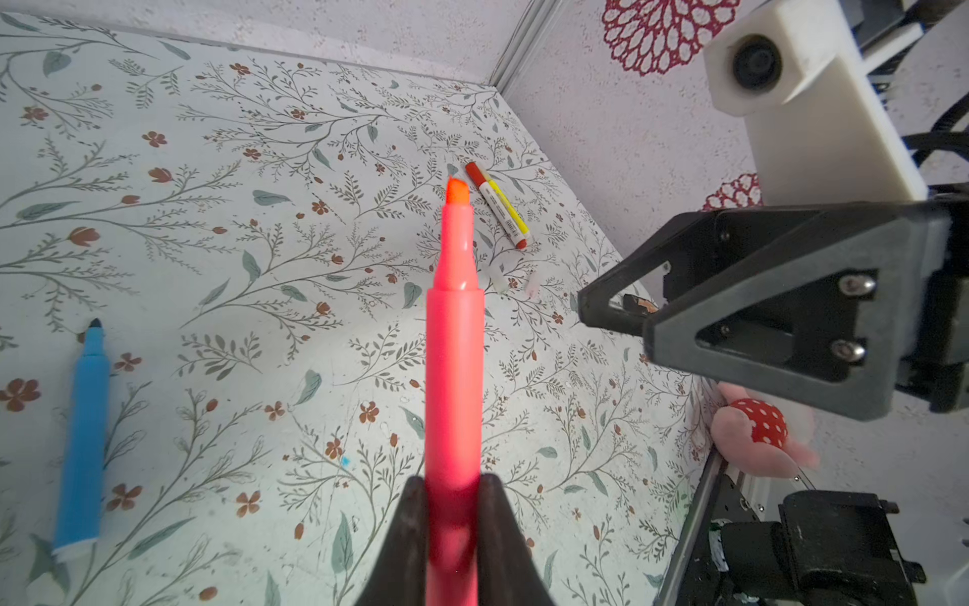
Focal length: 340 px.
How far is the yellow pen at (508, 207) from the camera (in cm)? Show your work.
True span ≈ 11.6 cm
Endpoints: (484, 171), (528, 236)
Span in the image = √((528 − 484)² + (236 − 171)²) = 78 px
Distance from the camera = focal length × true span / span in the image = 340 × 11.6 / 78 = 50.6 cm
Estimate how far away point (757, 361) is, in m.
0.118
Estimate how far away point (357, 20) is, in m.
0.502
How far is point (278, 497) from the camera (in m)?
0.223
